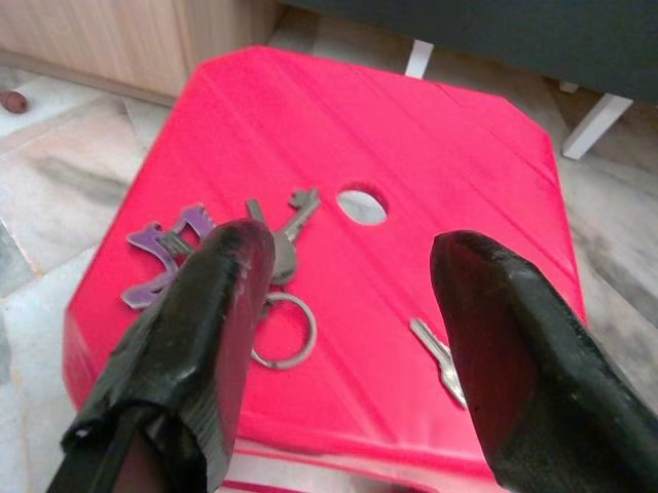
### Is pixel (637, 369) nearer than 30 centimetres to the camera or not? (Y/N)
N

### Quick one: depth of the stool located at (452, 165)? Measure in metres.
Approx. 0.267 metres

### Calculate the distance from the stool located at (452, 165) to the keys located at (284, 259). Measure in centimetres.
Approx. 13.3 centimetres

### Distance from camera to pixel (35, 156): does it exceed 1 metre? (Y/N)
N

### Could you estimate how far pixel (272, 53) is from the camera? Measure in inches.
Approx. 12.2 inches

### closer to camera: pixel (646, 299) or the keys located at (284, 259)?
The keys located at (284, 259)

